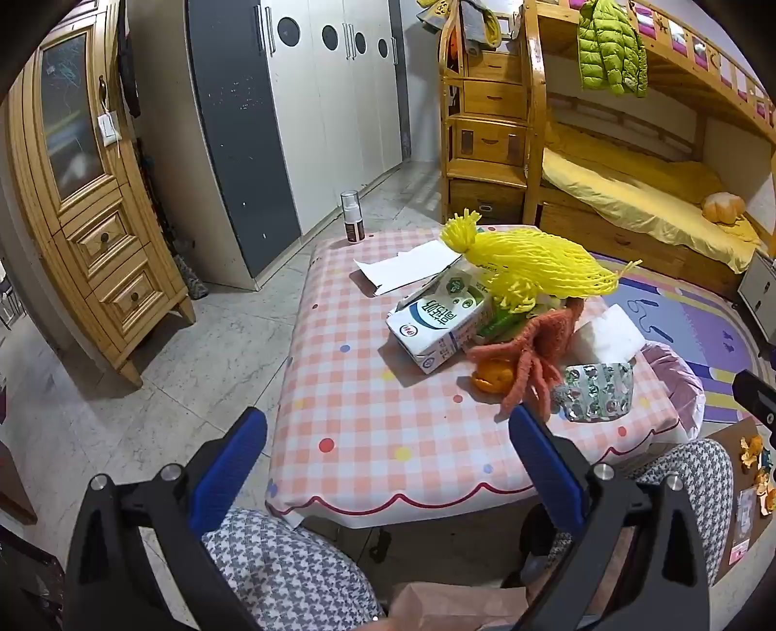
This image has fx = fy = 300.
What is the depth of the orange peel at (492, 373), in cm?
29.2
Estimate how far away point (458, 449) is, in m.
0.246
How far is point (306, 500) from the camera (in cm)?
22.3
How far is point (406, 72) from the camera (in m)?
1.955
